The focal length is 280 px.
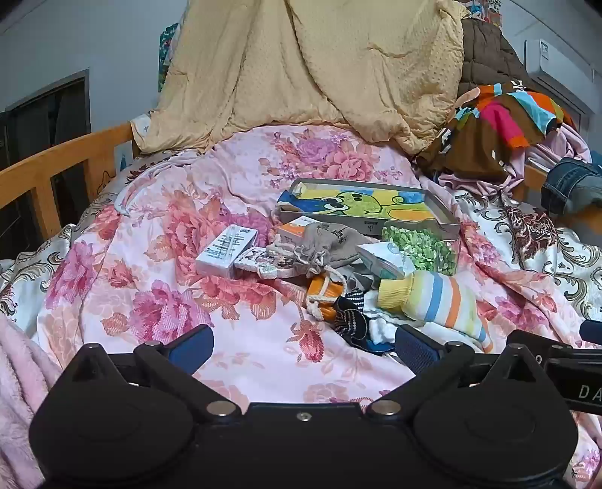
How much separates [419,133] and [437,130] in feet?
0.225

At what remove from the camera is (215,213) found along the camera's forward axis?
482 millimetres

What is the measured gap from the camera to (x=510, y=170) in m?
0.582

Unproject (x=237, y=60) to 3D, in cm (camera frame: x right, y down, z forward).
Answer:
(-26.3, -77.6, 86.7)

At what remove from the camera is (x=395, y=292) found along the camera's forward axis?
0.288 meters

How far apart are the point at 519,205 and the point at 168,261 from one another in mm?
742

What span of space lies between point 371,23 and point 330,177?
0.821 metres

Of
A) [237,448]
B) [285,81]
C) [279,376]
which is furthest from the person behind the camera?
[285,81]

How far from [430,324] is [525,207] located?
1.705 ft

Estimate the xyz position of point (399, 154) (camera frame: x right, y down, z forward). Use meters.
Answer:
(0.307, -0.344, 0.836)

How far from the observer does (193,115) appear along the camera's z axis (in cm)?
86.4

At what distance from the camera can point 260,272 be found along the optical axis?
35.5 cm

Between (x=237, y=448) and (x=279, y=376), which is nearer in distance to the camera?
(x=237, y=448)

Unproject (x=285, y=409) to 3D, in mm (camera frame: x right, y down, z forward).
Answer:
(-5, 35, 60)

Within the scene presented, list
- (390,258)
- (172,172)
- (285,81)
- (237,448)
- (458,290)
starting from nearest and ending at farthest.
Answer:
(237,448)
(458,290)
(390,258)
(172,172)
(285,81)

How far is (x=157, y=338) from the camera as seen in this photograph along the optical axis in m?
0.242

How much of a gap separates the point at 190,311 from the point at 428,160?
0.754 metres

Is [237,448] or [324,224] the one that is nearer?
[237,448]

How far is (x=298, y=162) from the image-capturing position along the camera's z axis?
77.4cm

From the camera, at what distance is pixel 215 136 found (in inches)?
31.72

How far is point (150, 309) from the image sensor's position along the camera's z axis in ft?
0.879

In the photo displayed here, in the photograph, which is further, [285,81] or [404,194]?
[285,81]

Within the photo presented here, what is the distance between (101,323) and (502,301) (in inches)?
21.41
